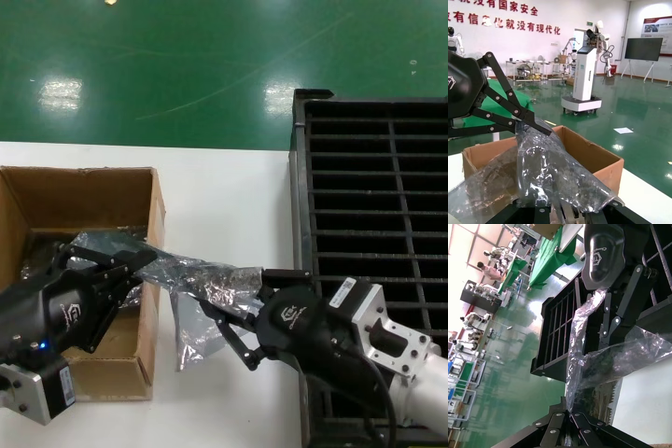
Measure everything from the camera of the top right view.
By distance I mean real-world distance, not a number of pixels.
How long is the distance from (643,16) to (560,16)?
116.44 inches

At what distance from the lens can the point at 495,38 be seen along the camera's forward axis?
17.689 feet

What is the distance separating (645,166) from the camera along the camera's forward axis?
197.5 cm

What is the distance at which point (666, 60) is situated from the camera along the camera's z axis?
6123 mm

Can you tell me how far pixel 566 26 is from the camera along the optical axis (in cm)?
628.5

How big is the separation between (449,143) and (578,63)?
230.3cm

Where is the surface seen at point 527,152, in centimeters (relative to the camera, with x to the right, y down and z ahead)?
(-2.7, 3.3, 15.1)

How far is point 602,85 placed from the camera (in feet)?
19.042

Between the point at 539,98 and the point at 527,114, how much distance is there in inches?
157.83

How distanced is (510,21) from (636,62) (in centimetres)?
463.4

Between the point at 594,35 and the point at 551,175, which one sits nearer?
the point at 551,175

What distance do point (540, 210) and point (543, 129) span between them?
0.108 m

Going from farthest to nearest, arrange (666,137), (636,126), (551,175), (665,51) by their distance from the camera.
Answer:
(665,51), (636,126), (666,137), (551,175)

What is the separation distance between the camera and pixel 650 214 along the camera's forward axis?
19.93 inches

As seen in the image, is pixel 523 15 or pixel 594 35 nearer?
pixel 594 35

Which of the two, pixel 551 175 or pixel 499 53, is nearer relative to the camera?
pixel 551 175

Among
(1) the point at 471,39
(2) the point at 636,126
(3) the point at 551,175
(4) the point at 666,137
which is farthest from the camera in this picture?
(1) the point at 471,39

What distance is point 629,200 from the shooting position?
1.797 ft

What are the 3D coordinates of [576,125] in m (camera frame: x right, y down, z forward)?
(0.252, 0.209, 2.889)

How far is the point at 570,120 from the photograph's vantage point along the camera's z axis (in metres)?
3.074

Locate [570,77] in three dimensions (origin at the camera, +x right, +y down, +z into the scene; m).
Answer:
(0.340, -1.135, 6.006)

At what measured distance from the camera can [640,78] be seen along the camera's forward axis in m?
6.906

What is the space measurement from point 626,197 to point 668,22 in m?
7.028
